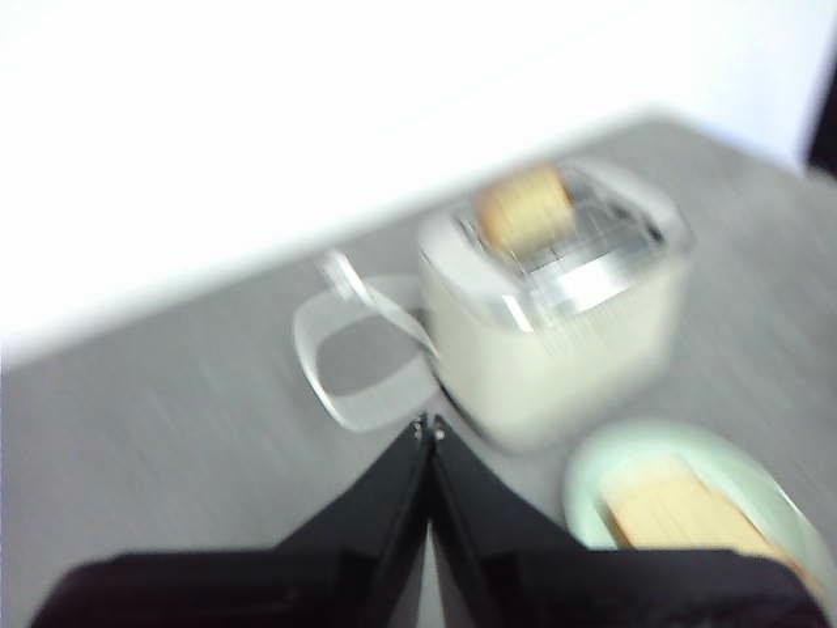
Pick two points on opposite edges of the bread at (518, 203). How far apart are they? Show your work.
True size ~ 7.2 cm
Edge pixels: (507, 179), (539, 248)
Apparent size = sqrt((539 - 507)**2 + (248 - 179)**2) = 76 px
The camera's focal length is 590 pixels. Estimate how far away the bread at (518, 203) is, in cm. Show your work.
Distance = focal length * true size / apparent size = 590 * 7.2 / 76 = 55.9 cm
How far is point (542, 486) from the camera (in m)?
0.58
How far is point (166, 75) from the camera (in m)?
0.69
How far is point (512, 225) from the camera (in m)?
0.57
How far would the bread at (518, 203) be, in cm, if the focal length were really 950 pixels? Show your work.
Distance = focal length * true size / apparent size = 950 * 7.2 / 76 = 90.0 cm
